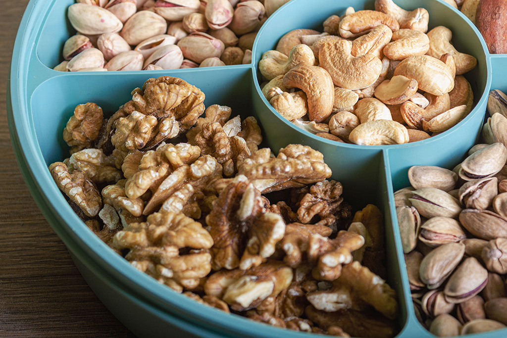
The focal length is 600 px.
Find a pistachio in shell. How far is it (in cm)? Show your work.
Position in the image: (432, 177)
Edge pixels: (408, 174), (457, 181)
Size in pixels = √((457 − 408)² + (181 − 174)²) = 49 px
Physical size ≈ 1.9 cm
Depth = focal length × physical size ÷ size in pixels = 600 × 1.9 ÷ 49 = 23.3 cm
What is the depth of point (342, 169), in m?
0.238
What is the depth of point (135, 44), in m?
0.306
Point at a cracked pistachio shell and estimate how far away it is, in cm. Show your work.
Position in the image: (435, 203)
Edge pixels: (409, 198), (461, 210)
Size in pixels = √((461 − 409)² + (210 − 198)²) = 53 px
Physical size ≈ 2.0 cm
Depth = focal length × physical size ÷ size in pixels = 600 × 2.0 ÷ 53 = 22.6 cm
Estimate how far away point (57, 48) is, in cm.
29.2
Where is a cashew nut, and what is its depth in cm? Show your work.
Position in the image: (427, 73)
Edge pixels: (400, 62), (453, 84)
Size in pixels = √((453 − 400)² + (84 − 62)²) = 57 px
Physical size ≈ 2.4 cm
Depth = focal length × physical size ÷ size in pixels = 600 × 2.4 ÷ 57 = 25.3 cm
